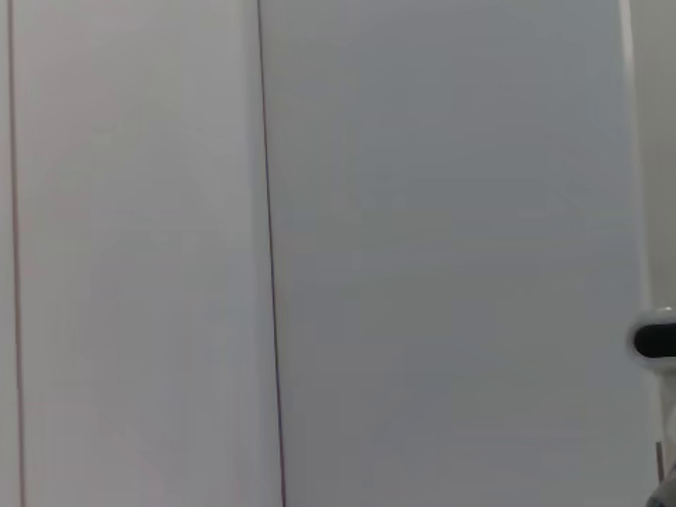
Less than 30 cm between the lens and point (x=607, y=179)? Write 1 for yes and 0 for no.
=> 0
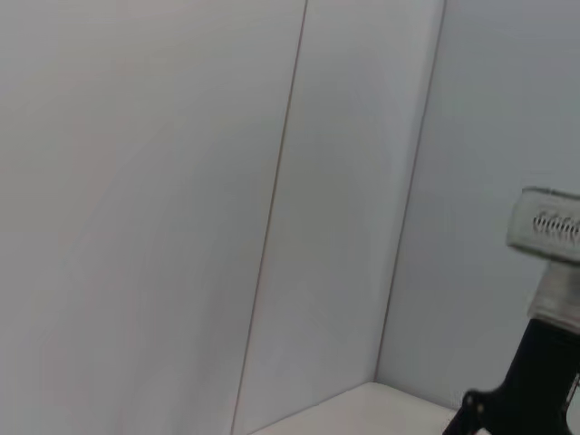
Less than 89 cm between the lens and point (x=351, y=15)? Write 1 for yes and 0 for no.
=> 1
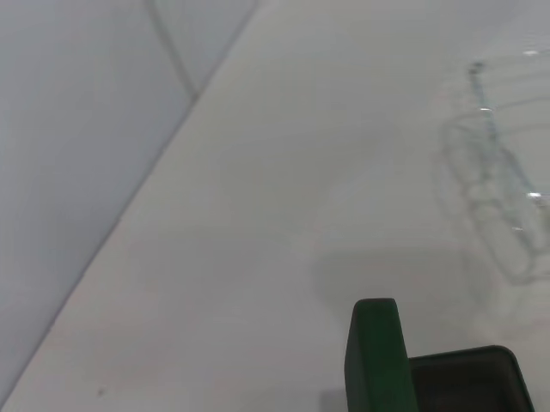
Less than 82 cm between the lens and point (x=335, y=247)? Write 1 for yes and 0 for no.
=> 1
